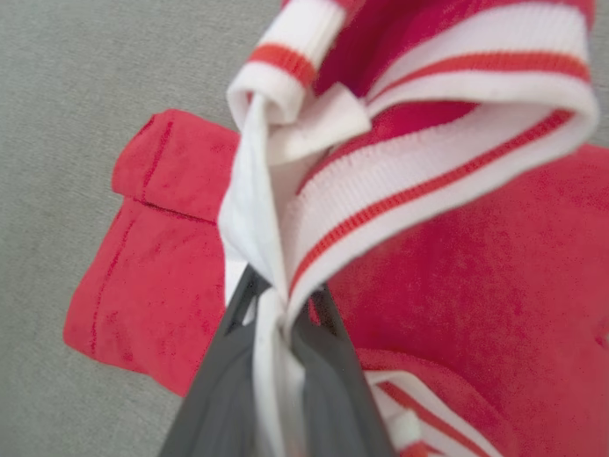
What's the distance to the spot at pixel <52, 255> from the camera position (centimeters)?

24.8 centimeters or so.

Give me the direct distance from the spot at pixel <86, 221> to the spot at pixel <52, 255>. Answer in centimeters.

Around 3.0 centimeters, point to point.

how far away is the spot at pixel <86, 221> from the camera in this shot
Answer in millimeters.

245 millimeters, roughly.

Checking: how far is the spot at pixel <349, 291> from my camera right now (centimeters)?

Somewhere near 18.9 centimeters.

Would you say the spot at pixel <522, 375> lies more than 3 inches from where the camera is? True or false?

True

